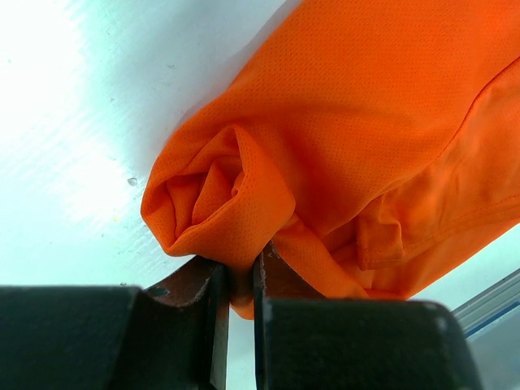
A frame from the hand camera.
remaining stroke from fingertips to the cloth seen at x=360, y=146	26 mm
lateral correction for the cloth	Right by 51 mm
